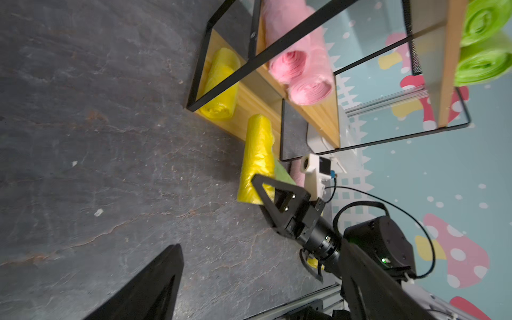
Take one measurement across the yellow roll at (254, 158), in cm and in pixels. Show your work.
Physical size: about 5.0 cm
Edges: (243, 157), (274, 161)
Size in the image = sqrt((274 - 243)^2 + (161 - 157)^2) = 31 px
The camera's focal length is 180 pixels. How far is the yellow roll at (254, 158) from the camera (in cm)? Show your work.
Depth = focal length * physical size / size in the image = 180 * 5.0 / 31 = 29.0 cm
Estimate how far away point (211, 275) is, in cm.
30.3
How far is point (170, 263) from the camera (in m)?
0.090
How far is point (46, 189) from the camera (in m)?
0.185
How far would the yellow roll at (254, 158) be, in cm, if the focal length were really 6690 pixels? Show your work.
Depth = focal length * physical size / size in the image = 6690 * 5.0 / 31 = 1079.0 cm
